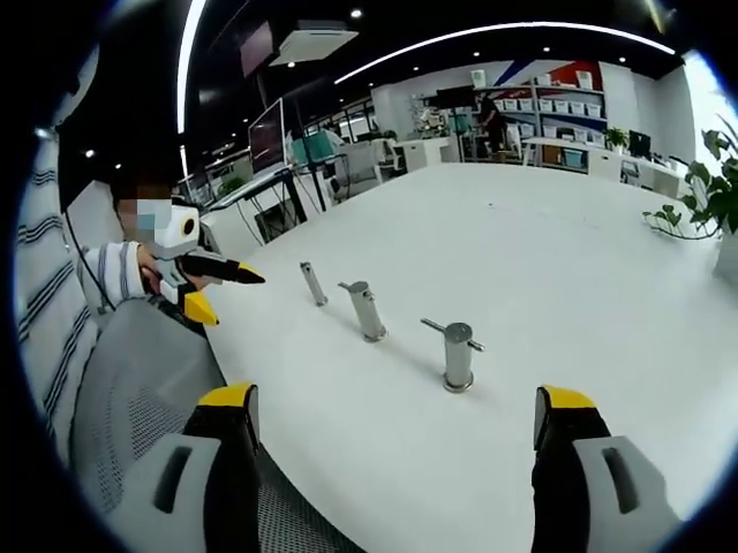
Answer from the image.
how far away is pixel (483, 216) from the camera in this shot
45.9 centimeters
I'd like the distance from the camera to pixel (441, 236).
41.9 centimeters
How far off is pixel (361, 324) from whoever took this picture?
24.6 centimeters
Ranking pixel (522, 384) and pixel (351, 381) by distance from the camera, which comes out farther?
pixel (351, 381)
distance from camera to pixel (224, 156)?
392.8 centimeters
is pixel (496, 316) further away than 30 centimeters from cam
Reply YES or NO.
NO
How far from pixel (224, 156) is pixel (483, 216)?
566.7 centimeters
